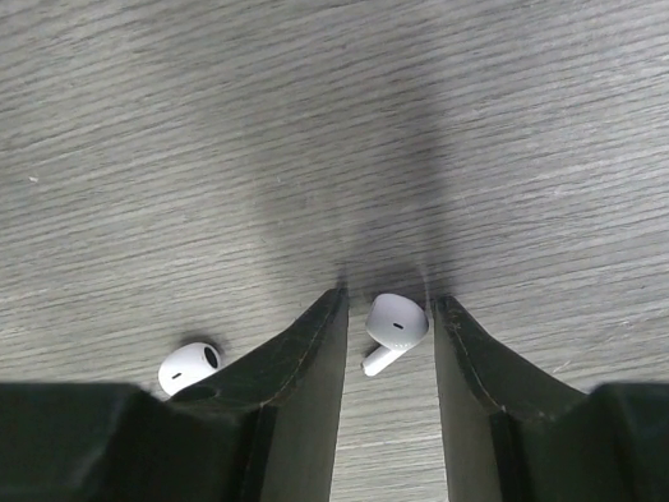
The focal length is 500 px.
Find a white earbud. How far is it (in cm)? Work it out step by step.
Location: (397, 323)
Opposite edges: (371, 310), (403, 354)
Size in the image = √((403 − 371)² + (354 − 310)²) = 54 px
Physical size ≈ 1.7 cm
Distance = focal length × physical size / size in the image = 500 × 1.7 / 54 = 15.7 cm
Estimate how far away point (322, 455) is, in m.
0.099
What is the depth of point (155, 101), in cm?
12.7
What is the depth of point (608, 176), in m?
0.129
